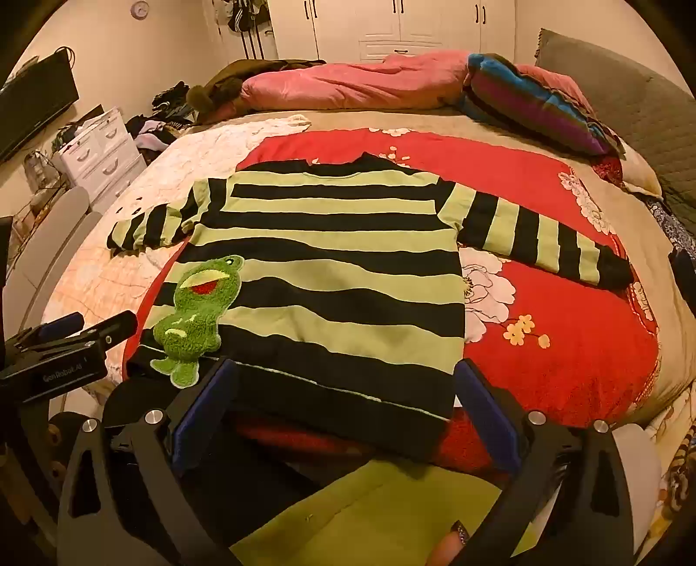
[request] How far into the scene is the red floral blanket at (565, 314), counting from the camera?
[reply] 264 mm.
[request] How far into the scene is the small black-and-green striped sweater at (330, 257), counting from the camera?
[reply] 351 mm.
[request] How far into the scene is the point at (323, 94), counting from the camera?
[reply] 779 mm.
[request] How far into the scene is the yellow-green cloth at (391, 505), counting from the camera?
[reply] 184 mm.
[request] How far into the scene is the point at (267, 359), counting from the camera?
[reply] 274 mm.
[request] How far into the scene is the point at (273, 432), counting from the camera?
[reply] 259 mm.
